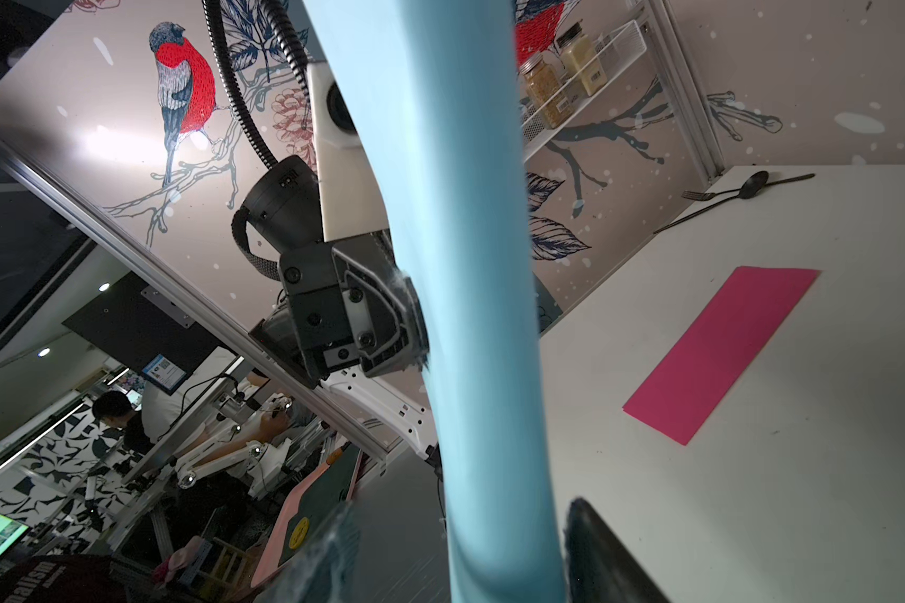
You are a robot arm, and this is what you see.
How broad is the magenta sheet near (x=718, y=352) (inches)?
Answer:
3.9 inches
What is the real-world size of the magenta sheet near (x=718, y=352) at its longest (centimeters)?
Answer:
29.9 centimeters
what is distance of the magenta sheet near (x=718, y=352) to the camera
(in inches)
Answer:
19.9 inches
